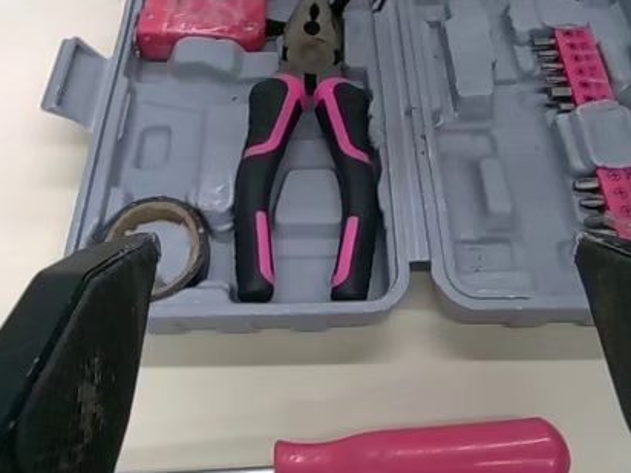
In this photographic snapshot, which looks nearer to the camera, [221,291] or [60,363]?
[60,363]

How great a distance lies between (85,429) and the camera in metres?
0.069

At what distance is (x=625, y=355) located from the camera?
0.285ft

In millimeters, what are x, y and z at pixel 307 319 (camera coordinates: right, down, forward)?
(-3, 27, 202)

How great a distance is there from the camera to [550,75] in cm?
25.1

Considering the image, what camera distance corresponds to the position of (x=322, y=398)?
0.667 ft

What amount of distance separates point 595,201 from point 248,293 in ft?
0.430

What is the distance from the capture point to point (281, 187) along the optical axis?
0.772 ft

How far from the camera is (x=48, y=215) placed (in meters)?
0.240

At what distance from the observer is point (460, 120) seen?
244mm

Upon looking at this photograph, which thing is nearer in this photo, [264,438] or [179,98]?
[264,438]

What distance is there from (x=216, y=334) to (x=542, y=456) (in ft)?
0.365

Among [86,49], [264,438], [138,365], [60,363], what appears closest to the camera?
[60,363]

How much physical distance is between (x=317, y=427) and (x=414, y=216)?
8.0 cm

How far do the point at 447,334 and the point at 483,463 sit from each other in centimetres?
4.7

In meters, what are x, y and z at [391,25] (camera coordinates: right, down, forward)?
(0.034, -0.094, 0.261)

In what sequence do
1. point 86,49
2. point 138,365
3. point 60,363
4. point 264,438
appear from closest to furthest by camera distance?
1. point 60,363
2. point 138,365
3. point 264,438
4. point 86,49

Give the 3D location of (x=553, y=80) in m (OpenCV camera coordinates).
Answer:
(0.102, -0.066, 0.249)

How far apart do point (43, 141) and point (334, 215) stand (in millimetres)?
134

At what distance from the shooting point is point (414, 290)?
22.1 cm

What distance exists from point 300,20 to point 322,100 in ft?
0.163

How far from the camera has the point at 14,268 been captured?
229 millimetres

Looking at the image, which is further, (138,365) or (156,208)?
(156,208)
